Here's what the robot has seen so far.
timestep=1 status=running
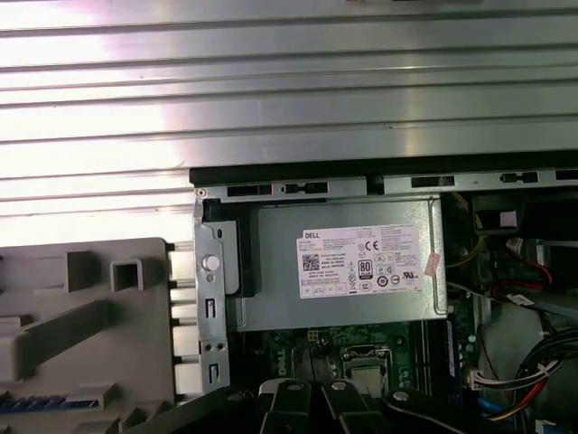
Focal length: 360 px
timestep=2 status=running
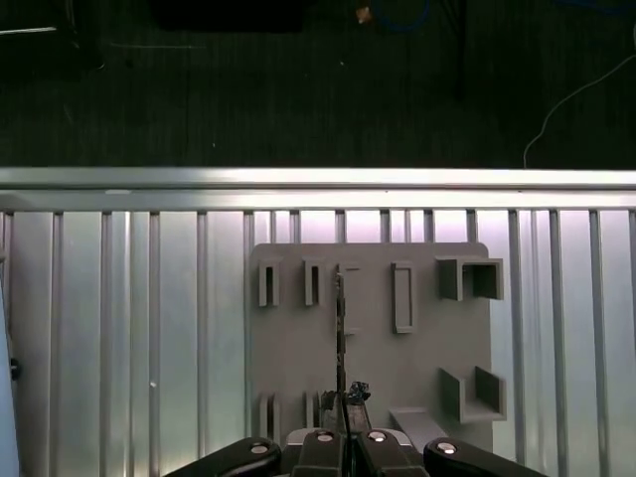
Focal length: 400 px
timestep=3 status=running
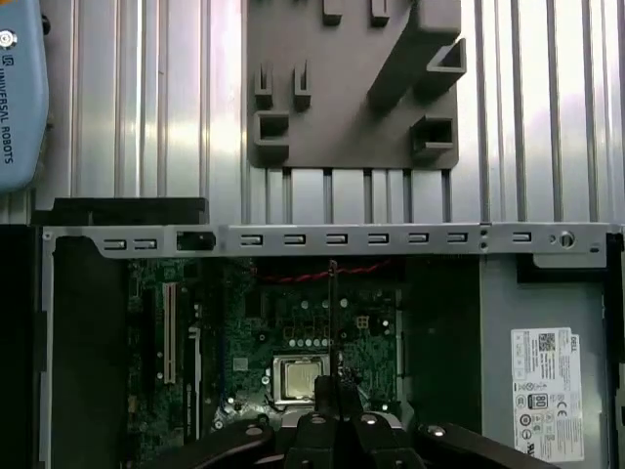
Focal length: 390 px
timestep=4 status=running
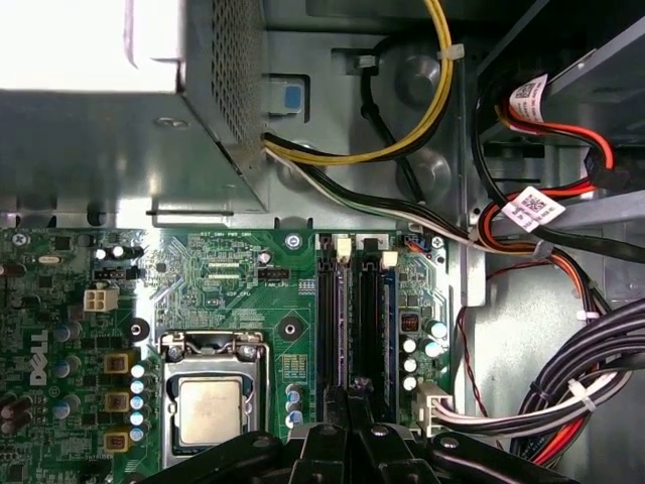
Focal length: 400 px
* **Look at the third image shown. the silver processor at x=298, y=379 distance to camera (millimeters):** 349
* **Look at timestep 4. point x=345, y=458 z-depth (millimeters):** 86
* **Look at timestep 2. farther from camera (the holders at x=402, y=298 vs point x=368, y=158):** point x=368, y=158
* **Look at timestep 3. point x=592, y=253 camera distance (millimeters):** 216
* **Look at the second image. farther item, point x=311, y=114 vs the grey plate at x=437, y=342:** point x=311, y=114
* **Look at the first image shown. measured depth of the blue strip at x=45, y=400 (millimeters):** 353
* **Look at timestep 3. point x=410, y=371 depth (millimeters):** 348
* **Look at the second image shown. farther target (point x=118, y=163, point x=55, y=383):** point x=118, y=163
